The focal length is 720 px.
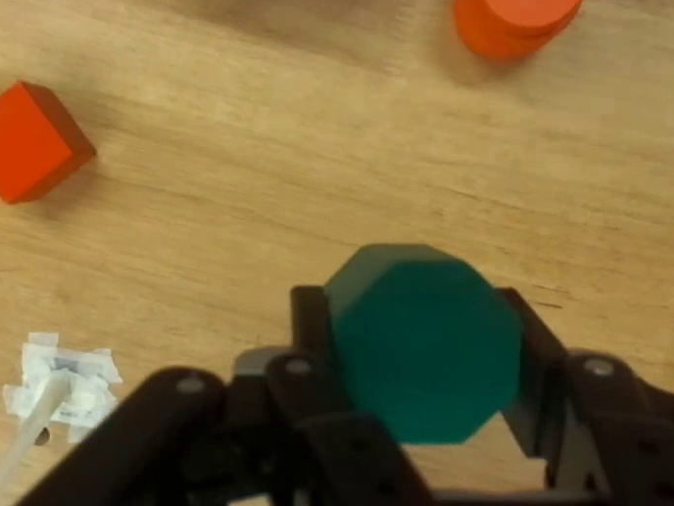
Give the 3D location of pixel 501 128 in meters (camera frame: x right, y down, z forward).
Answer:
(0.062, -0.048, 0.282)

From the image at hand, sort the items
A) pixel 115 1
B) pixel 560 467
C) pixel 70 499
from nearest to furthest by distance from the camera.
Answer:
pixel 70 499 < pixel 560 467 < pixel 115 1

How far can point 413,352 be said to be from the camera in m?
0.14

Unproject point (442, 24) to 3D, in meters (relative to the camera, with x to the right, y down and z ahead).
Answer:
(0.039, -0.087, 0.276)

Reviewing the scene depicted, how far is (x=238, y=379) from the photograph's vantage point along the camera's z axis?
0.423 feet

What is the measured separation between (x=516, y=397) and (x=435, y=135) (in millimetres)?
153

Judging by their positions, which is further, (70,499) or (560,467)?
(560,467)

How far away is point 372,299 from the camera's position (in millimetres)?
144

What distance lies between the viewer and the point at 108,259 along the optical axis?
0.28 meters

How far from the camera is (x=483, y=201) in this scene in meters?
0.29

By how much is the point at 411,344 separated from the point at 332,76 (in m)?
0.16

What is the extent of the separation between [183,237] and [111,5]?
0.09m

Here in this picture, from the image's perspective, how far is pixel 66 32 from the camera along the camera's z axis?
0.891 ft

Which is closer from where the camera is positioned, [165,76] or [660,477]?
[660,477]

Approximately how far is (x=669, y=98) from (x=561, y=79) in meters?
0.04

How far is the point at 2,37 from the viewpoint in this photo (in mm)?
271

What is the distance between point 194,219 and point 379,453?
7.94 inches

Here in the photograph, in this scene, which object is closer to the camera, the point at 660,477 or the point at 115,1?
the point at 660,477

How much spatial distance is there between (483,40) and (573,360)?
15.9 centimetres

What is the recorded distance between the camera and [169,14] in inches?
10.71

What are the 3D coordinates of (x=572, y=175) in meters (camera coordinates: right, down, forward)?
(0.090, -0.030, 0.286)

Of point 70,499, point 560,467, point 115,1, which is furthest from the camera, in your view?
point 115,1

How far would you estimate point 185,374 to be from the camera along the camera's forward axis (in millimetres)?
118
